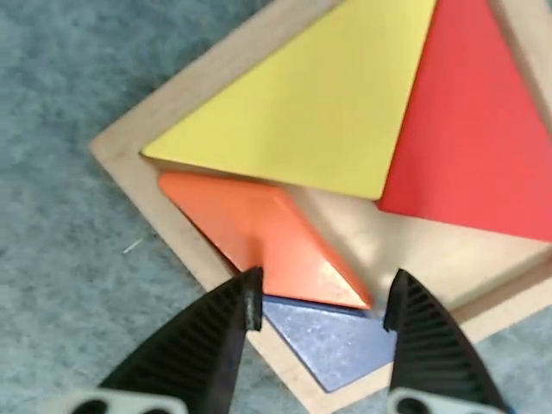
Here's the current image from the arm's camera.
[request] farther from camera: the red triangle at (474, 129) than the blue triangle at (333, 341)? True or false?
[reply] False.
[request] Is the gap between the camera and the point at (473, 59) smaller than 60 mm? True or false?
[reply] False.
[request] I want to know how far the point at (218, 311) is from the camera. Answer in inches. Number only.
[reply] 3.9
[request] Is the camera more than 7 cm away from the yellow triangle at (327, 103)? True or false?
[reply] True.
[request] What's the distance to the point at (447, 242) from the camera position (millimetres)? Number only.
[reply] 124
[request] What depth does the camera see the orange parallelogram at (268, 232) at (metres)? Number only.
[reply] 0.116
